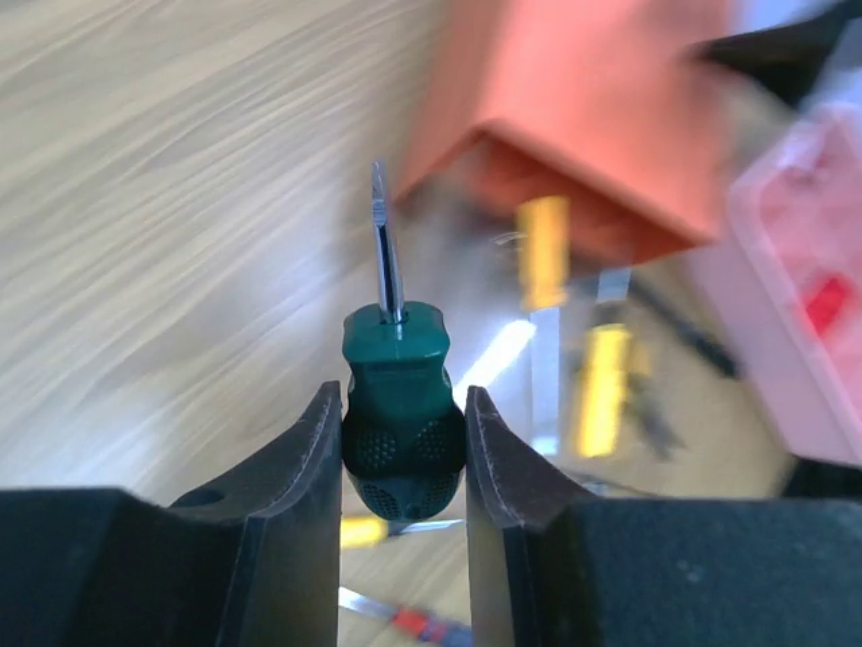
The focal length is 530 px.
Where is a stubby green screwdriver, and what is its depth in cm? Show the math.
Position in the image: (393, 391)
Opposite edges: (342, 344), (449, 344)
Size in pixels = 449 - 342 = 107 px
True size ≈ 2.5 cm
Depth = focal length * true size / size in pixels = 530 * 2.5 / 107 = 12.4 cm
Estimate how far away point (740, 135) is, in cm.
58.7
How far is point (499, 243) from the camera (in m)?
0.428
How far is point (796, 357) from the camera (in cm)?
46.5
